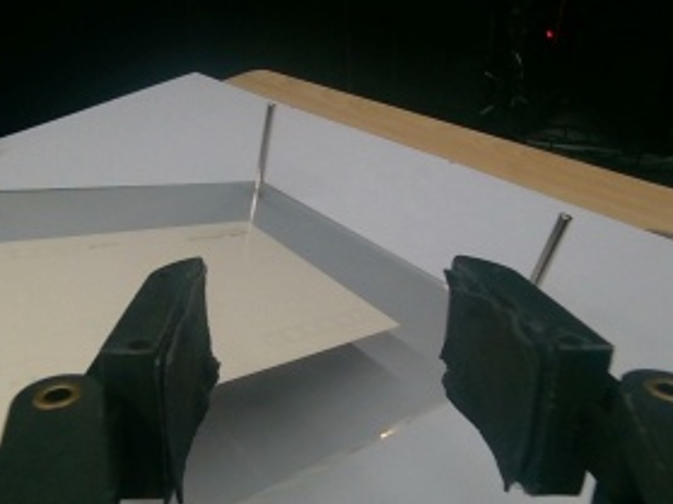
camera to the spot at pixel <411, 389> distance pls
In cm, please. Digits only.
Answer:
25.5
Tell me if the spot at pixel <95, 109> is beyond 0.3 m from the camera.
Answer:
yes
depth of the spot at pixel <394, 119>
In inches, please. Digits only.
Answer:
22.2
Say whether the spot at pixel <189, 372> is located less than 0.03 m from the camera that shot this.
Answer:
no
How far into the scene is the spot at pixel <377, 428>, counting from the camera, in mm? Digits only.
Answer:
237
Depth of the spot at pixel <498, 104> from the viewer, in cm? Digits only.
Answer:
181.8
